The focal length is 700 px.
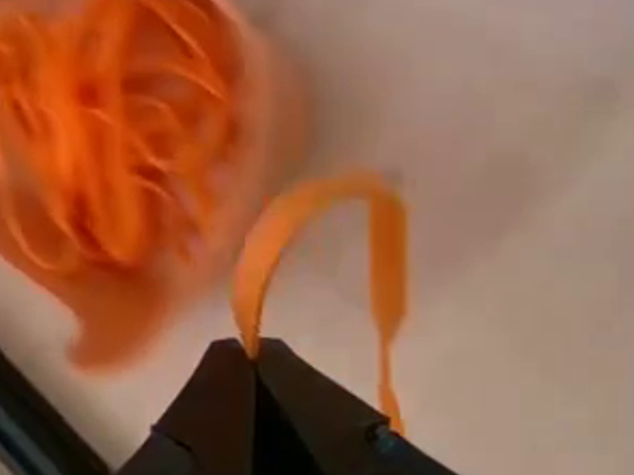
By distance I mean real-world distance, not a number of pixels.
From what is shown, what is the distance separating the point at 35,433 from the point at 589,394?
0.18 m

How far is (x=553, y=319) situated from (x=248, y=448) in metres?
0.14

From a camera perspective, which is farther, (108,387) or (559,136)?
(108,387)

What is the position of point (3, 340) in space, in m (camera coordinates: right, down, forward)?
(-0.123, 0.040, 0.255)

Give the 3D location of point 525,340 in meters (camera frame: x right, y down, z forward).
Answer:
(0.054, 0.028, 0.197)

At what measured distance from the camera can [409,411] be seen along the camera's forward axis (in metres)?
0.21

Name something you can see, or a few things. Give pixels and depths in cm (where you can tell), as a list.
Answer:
- orange rubber band (390,267)
- orange basket (26,106): 20.5 cm

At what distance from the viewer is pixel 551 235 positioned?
191mm

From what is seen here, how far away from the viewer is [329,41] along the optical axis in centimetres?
20.0

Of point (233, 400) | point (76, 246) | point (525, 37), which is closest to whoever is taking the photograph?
point (233, 400)

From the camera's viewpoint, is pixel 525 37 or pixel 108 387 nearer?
pixel 525 37

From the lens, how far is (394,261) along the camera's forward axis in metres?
0.20

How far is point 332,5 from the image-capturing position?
7.80 inches

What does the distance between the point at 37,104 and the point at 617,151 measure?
159 mm

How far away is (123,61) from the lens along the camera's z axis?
0.20m

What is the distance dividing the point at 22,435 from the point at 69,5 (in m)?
0.15

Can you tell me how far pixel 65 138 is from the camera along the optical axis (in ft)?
0.66

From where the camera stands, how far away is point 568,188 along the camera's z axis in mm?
188
